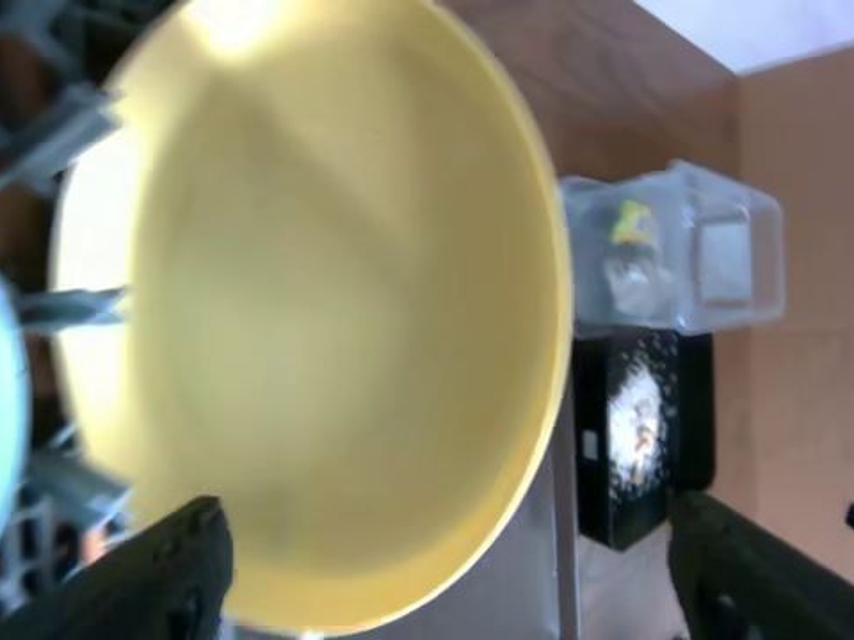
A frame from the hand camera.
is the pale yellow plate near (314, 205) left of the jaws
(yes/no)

Yes

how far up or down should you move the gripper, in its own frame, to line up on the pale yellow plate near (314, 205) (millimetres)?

up 27

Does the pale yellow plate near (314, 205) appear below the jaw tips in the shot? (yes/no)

No

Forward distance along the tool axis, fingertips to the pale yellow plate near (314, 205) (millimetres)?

100

